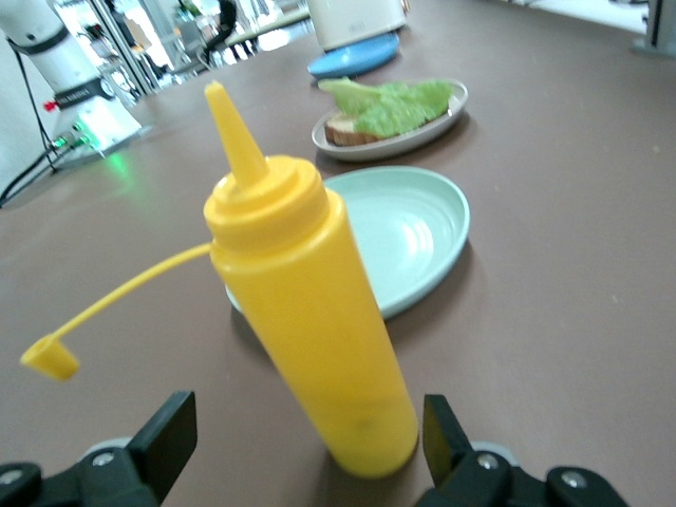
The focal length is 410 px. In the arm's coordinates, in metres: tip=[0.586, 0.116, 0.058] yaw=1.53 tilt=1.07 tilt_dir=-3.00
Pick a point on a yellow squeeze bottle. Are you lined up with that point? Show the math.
Yellow squeeze bottle: at (306, 316)
Going straight down, the gripper lands at: (313, 404)
Offset right in the picture ≈ 0.017 m
Offset up in the picture ≈ -0.004 m
Picture right, in the arm's axes = (cos(yaw), sin(yaw)) = (cos(1.53), sin(1.53)) = (0.041, 0.999)
Picture up, in the arm's axes = (-sin(yaw), cos(yaw)) = (-0.999, 0.041)
Move = offset right × picture right + offset up × picture up = 0.017 × (0.041, 0.999) + (-0.004) × (-0.999, 0.041) = (0.005, 0.017) m
Target = tip + move = (0.586, 0.116) + (0.005, 0.017) = (0.591, 0.133) m
Distance to move = √(0.005² + 0.017²) = 0.018 m
Lined up (within 0.02 m)? 0.018 < 0.02, so yes
